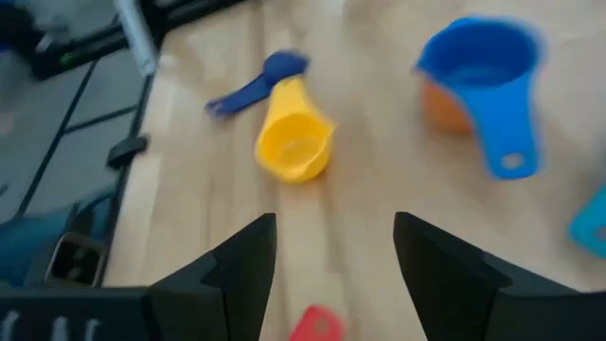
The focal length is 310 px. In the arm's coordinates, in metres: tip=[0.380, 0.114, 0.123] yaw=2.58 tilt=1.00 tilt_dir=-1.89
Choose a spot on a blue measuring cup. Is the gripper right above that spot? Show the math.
Blue measuring cup: pixel (480, 57)
Spot straight below the gripper: (384, 298)
Error right in the picture ≈ 0.110 m
Error up in the picture ≈ 0.179 m
Picture right, in the arm's axes = (cos(yaw), sin(yaw)) = (cos(2.58), sin(2.58)) = (-0.846, 0.533)
Picture up, in the arm's axes = (-sin(yaw), cos(yaw)) = (-0.533, -0.846)
Move = error right · picture right + error up · picture up = 0.110 · (-0.846, 0.533) + 0.179 · (-0.533, -0.846) = (-0.188, -0.093) m
Target = tip + move = (0.380, 0.114) + (-0.188, -0.093) = (0.192, 0.021) m
Distance to move = √((-0.188)² + (-0.093)²) = 0.210 m
Lined up (within 0.02 m)? 0.210 ≥ 0.02, so no
